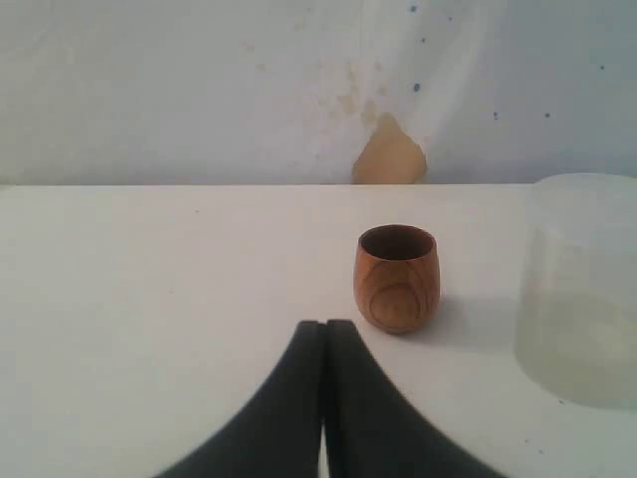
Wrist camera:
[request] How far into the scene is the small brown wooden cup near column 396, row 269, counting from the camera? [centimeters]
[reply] That's 39.5 centimeters.
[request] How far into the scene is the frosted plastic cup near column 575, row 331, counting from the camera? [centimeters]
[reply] That's 33.9 centimeters.
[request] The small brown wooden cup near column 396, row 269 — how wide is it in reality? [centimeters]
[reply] Approximately 7.2 centimeters.
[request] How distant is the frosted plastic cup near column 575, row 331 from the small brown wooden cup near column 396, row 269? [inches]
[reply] approx 5.2 inches
